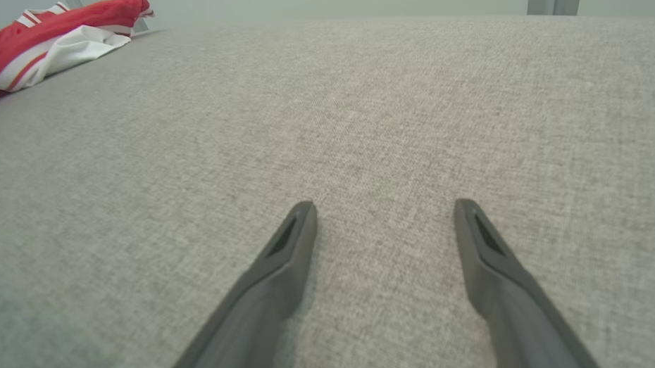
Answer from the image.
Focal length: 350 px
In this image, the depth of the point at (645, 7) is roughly 403 mm.
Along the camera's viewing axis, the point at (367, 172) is 120 mm out.
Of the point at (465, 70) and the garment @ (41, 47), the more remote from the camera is the garment @ (41, 47).
